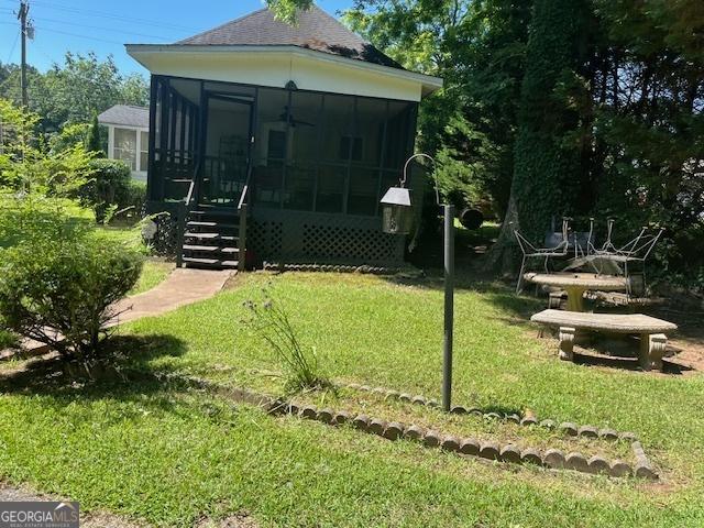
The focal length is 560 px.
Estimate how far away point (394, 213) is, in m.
4.184
